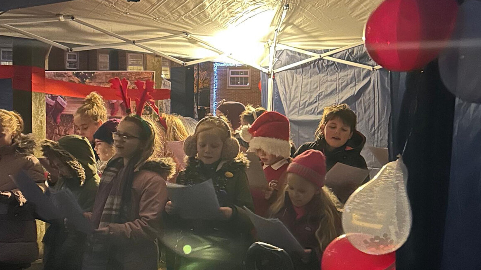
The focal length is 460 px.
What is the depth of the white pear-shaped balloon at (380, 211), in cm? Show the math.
Edge pixels: (388, 162), (387, 254)
Actual span ≈ 29.0 cm
Span in pixels = sqrt((388 - 387)^2 + (254 - 162)^2) = 92 px
Depth = focal length * actual span / span in pixels = 460 * 29.0 / 92 = 145.0 cm
